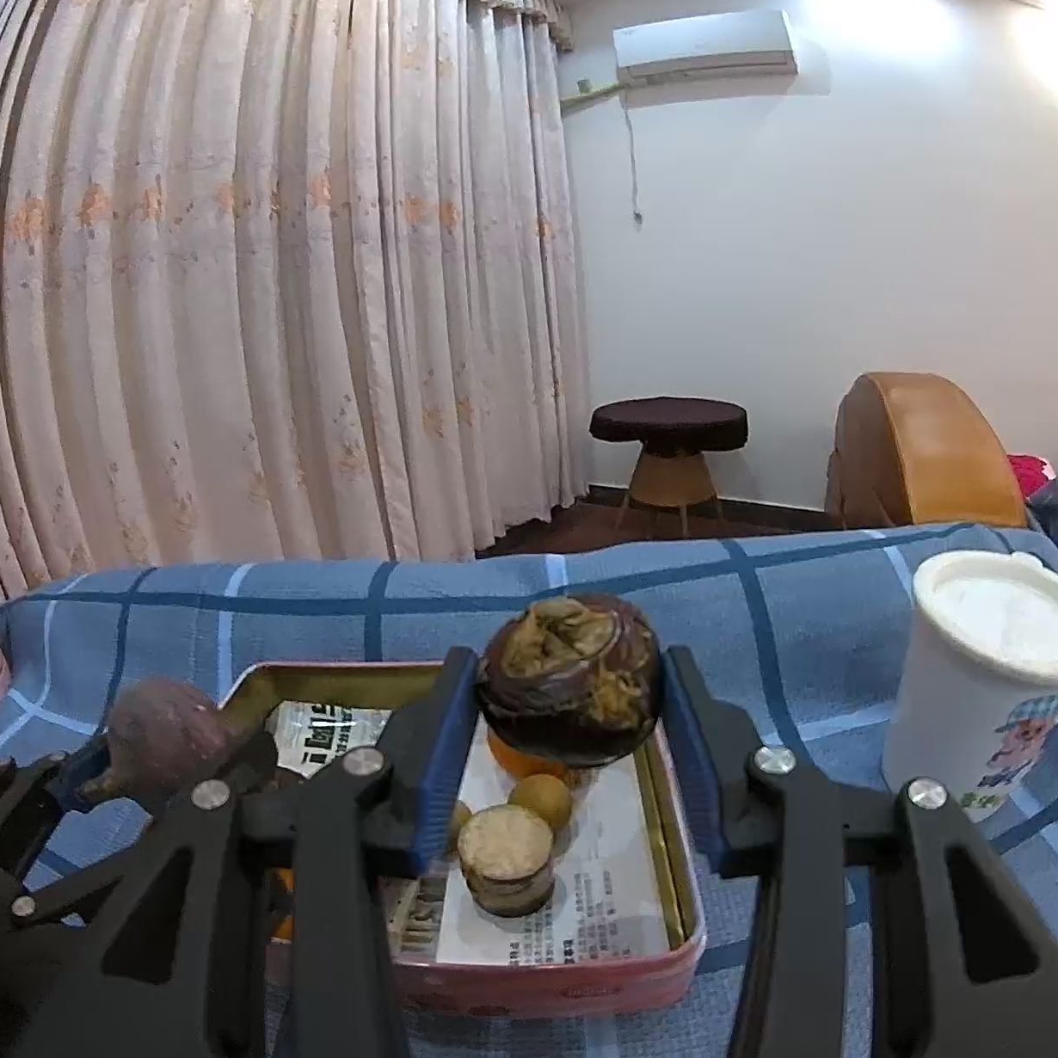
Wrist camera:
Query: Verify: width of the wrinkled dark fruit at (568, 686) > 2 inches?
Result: No
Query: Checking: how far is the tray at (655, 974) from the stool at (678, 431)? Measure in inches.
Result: 73.2 inches
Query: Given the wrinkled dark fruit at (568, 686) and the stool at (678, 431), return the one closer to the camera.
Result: The wrinkled dark fruit
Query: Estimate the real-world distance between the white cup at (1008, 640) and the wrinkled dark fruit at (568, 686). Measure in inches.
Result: 6.5 inches
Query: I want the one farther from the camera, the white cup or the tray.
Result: The white cup
